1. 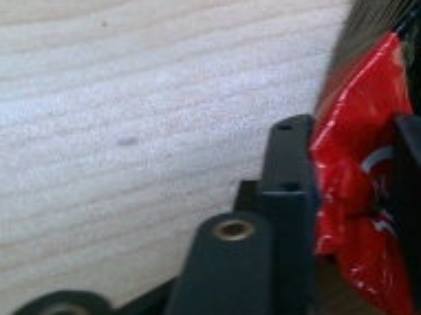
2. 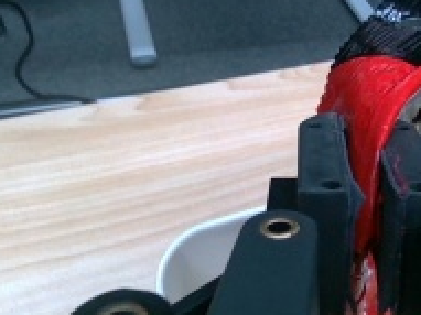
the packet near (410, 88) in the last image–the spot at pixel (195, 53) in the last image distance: 135.7 centimeters
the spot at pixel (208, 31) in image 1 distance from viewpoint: 12.5 centimeters
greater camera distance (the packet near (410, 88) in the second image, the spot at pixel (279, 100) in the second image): the spot at pixel (279, 100) in the second image
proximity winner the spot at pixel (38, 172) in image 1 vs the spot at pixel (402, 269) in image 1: the spot at pixel (402, 269) in image 1
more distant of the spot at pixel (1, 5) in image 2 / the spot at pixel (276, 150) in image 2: the spot at pixel (1, 5) in image 2
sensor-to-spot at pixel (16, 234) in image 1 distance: 10.5 centimeters
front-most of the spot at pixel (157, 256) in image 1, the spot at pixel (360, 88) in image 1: the spot at pixel (360, 88) in image 1
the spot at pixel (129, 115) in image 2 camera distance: 37.8 centimeters
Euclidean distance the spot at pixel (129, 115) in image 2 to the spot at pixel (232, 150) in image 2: 8.4 centimeters
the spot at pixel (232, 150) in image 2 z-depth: 35.4 centimeters
